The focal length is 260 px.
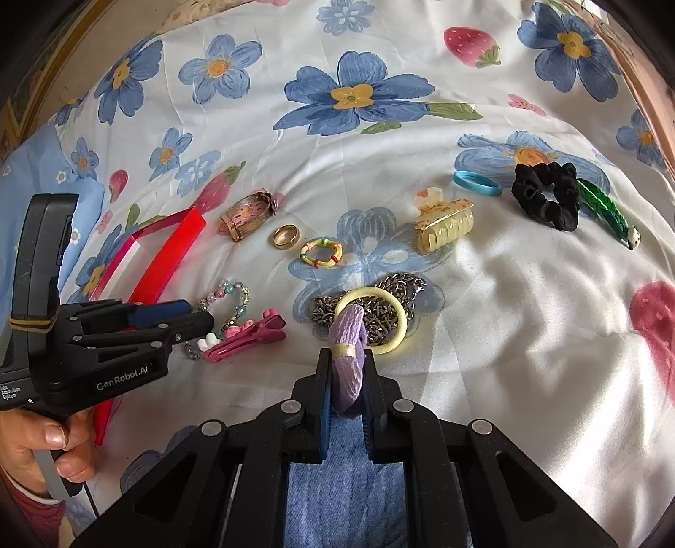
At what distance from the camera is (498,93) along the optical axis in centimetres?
30.1

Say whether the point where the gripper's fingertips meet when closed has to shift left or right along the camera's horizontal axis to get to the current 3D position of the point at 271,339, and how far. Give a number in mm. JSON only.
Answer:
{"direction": "left", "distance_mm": 44}

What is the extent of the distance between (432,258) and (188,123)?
585 mm

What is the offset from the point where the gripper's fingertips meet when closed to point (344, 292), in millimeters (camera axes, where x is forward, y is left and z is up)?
(31, 0, 33)

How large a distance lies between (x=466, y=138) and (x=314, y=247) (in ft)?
0.729

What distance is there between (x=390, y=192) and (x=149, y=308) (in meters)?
0.212

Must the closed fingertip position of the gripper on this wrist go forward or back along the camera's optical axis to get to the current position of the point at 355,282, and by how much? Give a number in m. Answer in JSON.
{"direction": "forward", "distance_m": 0.034}

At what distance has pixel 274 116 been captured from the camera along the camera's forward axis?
0.402 m

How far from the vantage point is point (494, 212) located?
157mm

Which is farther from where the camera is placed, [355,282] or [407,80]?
[407,80]

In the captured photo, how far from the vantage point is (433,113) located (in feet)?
0.965

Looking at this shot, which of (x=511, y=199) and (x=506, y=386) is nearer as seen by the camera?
(x=506, y=386)

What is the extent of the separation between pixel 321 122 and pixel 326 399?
0.404 metres

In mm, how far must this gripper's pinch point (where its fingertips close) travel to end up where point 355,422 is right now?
34

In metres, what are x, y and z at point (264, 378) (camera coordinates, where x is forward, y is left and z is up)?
(0.133, 0.043, -0.051)

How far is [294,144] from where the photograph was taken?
31.9 centimetres

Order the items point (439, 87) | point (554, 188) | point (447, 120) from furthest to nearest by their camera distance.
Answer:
point (439, 87) > point (447, 120) > point (554, 188)

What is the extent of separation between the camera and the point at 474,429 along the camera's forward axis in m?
0.063

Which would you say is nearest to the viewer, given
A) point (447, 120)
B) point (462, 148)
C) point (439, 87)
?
point (462, 148)

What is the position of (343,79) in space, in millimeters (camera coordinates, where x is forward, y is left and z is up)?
(372, -2, 393)

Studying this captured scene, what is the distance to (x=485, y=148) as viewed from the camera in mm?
207

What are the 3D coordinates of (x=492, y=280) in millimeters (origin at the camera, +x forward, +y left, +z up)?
(135, -89, 4)

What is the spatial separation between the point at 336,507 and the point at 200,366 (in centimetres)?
12.3

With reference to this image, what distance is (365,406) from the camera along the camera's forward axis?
0.085 meters

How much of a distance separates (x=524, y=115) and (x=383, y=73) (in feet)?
0.884

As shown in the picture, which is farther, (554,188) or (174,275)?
(174,275)

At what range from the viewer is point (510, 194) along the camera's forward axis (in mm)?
162
